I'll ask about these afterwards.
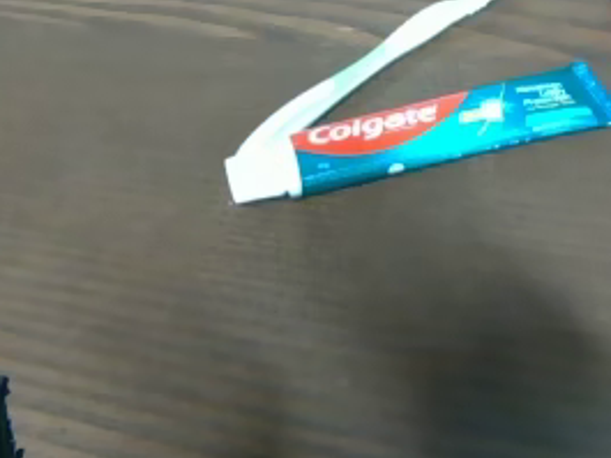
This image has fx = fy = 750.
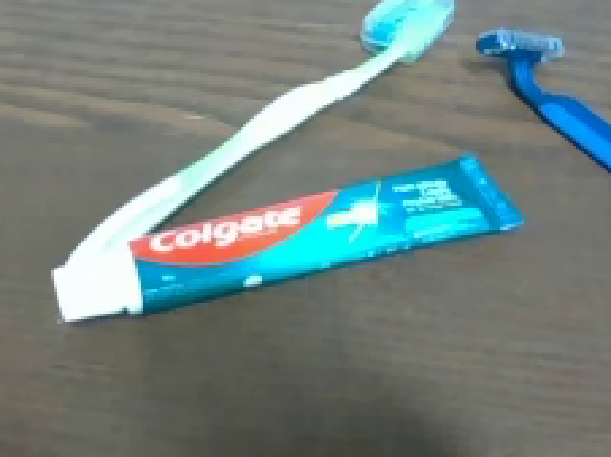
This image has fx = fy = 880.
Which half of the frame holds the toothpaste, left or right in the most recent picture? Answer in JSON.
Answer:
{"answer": "left"}
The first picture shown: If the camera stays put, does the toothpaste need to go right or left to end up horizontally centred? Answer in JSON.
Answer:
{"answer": "left"}
